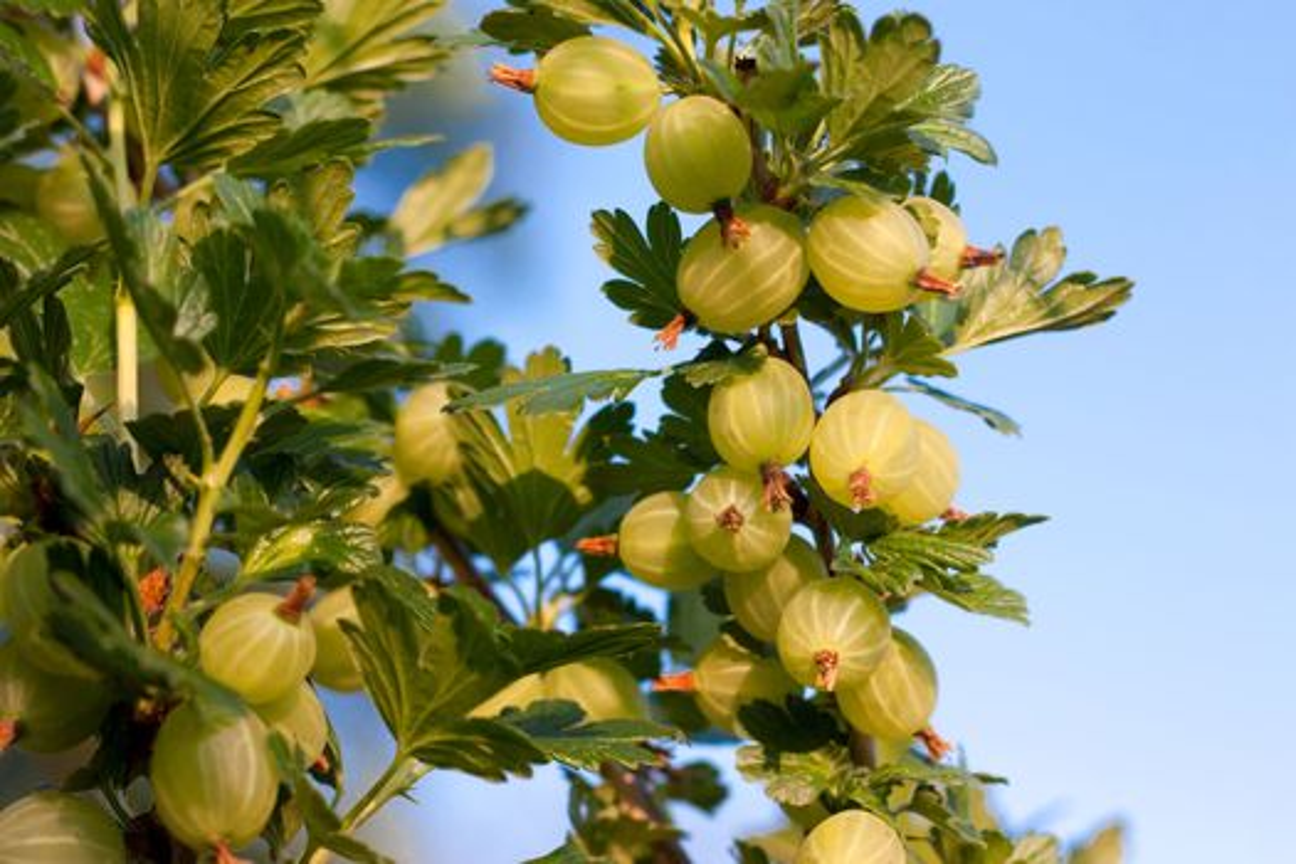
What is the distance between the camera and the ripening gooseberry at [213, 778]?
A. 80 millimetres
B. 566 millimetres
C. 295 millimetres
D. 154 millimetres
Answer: C
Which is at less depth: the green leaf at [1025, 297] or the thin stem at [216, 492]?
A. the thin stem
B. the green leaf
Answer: A
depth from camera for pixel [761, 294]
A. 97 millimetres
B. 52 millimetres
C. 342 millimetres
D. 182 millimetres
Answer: C
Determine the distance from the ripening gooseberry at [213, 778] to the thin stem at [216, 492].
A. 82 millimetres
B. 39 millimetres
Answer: B
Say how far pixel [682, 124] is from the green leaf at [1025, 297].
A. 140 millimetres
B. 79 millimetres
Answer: B
